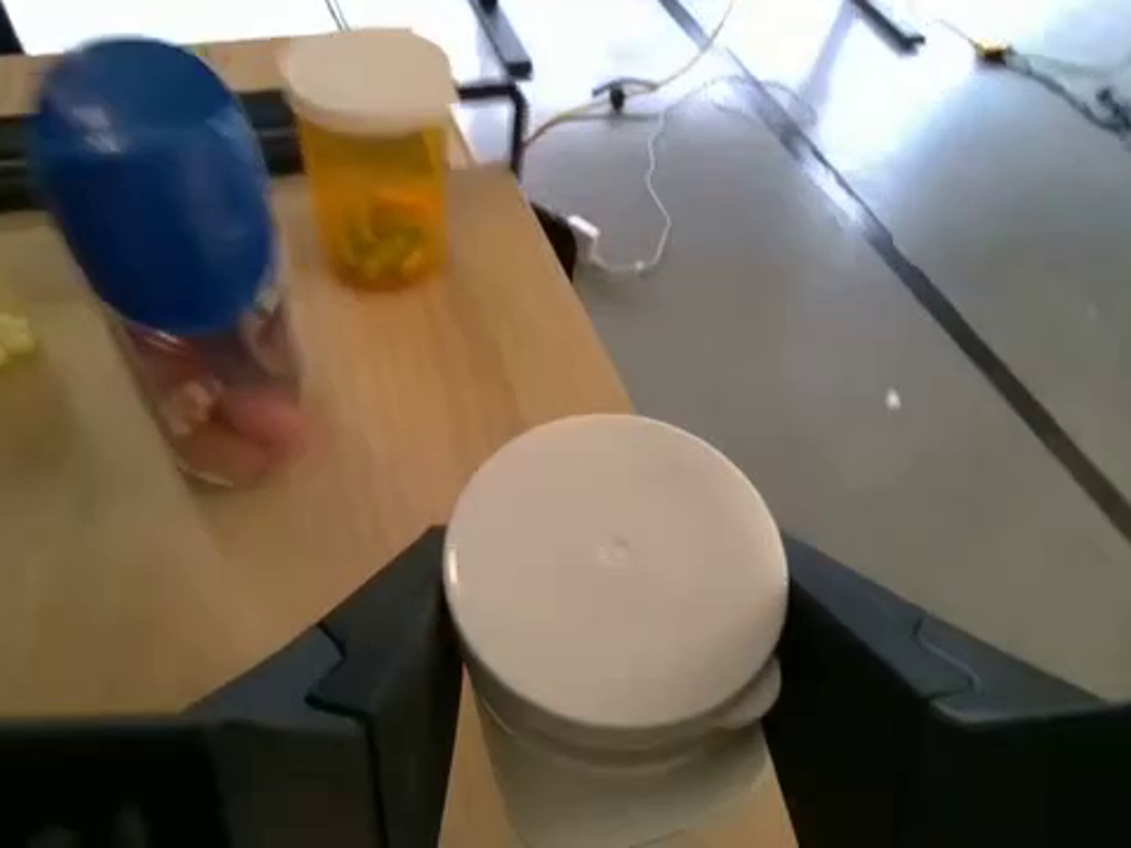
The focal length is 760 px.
So in this shot, is the white lid right or left of the blue-lidded jar? Right.
What camera-frame translation would place the orange bottle near column 378, row 154 exactly where the white lid near column 616, row 578 is (left/right, up/down, forward/back)? Right by 5.0 cm, then down by 8.9 cm, then back by 12.3 cm.
Is a finger opening of 9 cm wide enough for the white lid? Write 1 for yes and 0 for no. 1
